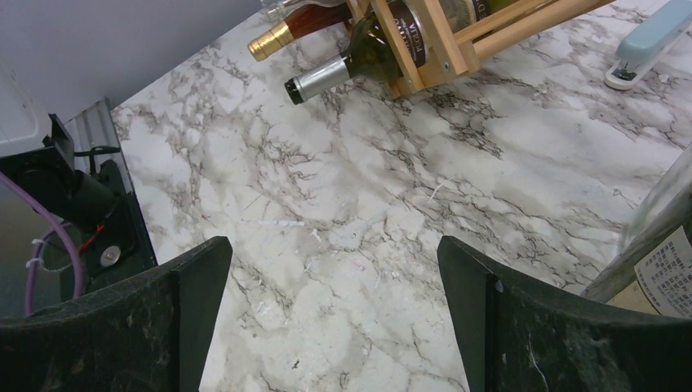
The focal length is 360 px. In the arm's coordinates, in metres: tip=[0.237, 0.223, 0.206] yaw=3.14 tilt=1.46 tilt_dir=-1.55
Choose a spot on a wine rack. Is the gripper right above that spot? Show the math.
Wine rack: at (459, 49)
Where the gripper would land: (402, 339)
Gap right in the image ≈ 0.075 m
Gap up in the image ≈ 0.139 m
Image right, in the arm's axes = (cos(yaw), sin(yaw)) = (cos(3.14), sin(3.14)) = (-1.000, 0.002)
Image up, in the arm's axes = (-sin(yaw), cos(yaw)) = (-0.002, -1.000)
Move = gap right × image right + gap up × image up = 0.075 × (-1.000, 0.002) + 0.139 × (-0.002, -1.000) = (-0.075, -0.139) m
Goal = tip + move = (0.237, 0.223) + (-0.075, -0.139) = (0.162, 0.084) m
Distance to move = √((-0.075)² + (-0.139)²) = 0.158 m
Lined up (within 0.02 m)? 0.158 ≥ 0.02, so no
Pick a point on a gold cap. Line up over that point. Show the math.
Gold cap: at (277, 37)
Where the gripper would land: (402, 339)
Gap right in the image ≈ -0.124 m
Gap up in the image ≈ 0.383 m
Image right, in the arm's axes = (cos(yaw), sin(yaw)) = (cos(3.14), sin(3.14)) = (-1.000, 0.002)
Image up, in the arm's axes = (-sin(yaw), cos(yaw)) = (-0.002, -1.000)
Move = gap right × image right + gap up × image up = -0.124 × (-1.000, 0.002) + 0.383 × (-0.002, -1.000) = (0.123, -0.383) m
Goal = tip + move = (0.237, 0.223) + (0.123, -0.383) = (0.360, -0.160) m
Distance to move = √(0.123² + (-0.383)²) = 0.402 m
Already lined up (within 0.02 m)? 0.402 ≥ 0.02, so no
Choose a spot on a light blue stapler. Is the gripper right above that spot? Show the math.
Light blue stapler: at (657, 34)
Where the gripper would land: (402, 339)
Gap right in the image ≈ 0.274 m
Gap up in the image ≈ 0.244 m
Image right, in the arm's axes = (cos(yaw), sin(yaw)) = (cos(3.14), sin(3.14)) = (-1.000, 0.002)
Image up, in the arm's axes = (-sin(yaw), cos(yaw)) = (-0.002, -1.000)
Move = gap right × image right + gap up × image up = 0.274 × (-1.000, 0.002) + 0.244 × (-0.002, -1.000) = (-0.274, -0.243) m
Goal = tip + move = (0.237, 0.223) + (-0.274, -0.243) = (-0.037, -0.020) m
Distance to move = √((-0.274)² + (-0.243)²) = 0.366 m
Lined up (within 0.02 m)? 0.366 ≥ 0.02, so no
